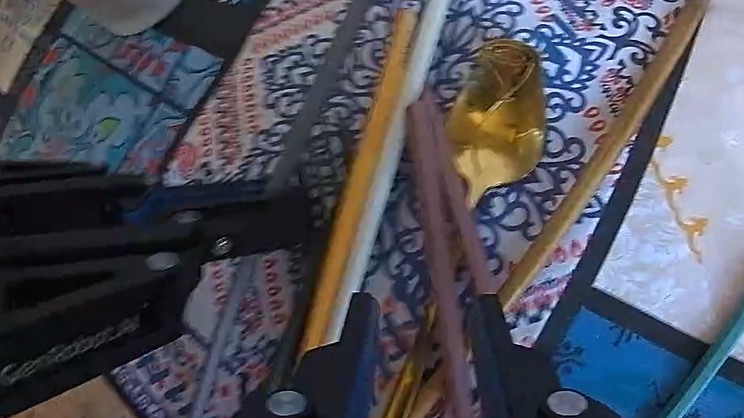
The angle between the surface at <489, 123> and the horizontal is 16 degrees.
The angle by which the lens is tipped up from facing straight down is 26 degrees.
